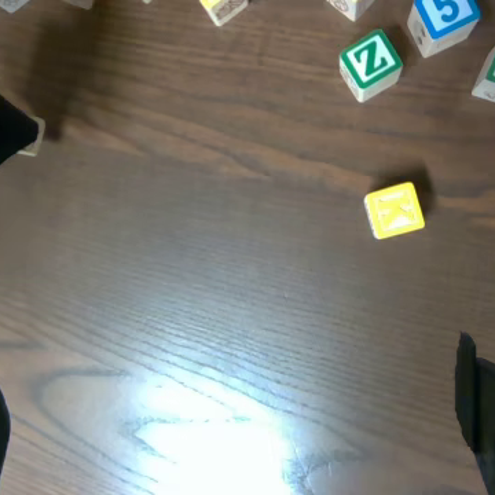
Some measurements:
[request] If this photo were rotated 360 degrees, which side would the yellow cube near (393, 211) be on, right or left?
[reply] right
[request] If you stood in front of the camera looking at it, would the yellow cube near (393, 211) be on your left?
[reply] yes
